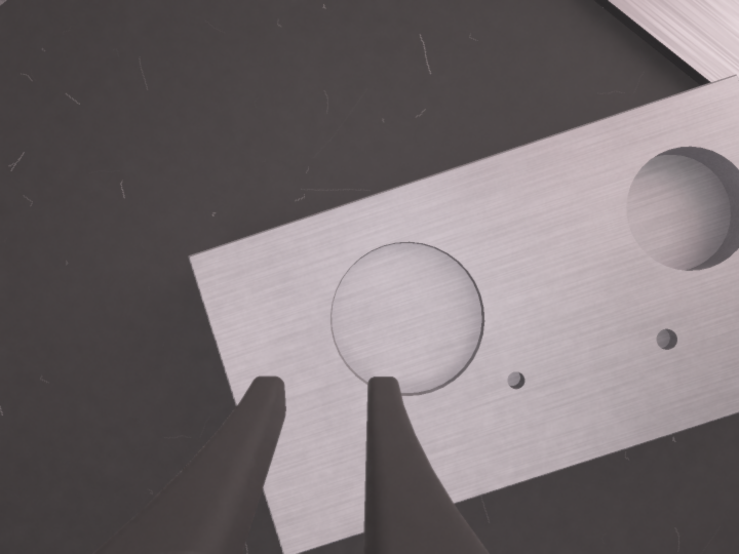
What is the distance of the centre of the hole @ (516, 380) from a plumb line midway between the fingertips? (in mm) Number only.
47
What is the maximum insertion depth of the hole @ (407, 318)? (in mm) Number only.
4
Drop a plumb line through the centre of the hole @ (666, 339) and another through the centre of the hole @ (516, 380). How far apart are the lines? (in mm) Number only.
41
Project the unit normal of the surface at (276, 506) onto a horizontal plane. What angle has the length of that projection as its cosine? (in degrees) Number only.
90
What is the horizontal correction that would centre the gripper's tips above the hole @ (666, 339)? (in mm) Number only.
87
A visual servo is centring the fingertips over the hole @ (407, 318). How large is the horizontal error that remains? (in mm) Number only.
23
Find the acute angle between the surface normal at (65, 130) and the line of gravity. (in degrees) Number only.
0
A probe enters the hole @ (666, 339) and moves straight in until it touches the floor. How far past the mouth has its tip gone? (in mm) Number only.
3
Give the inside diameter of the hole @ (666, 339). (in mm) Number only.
5
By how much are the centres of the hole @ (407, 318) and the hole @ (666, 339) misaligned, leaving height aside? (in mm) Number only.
69
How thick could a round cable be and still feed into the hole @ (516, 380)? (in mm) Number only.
5
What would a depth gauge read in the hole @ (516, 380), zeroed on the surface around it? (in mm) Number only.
4
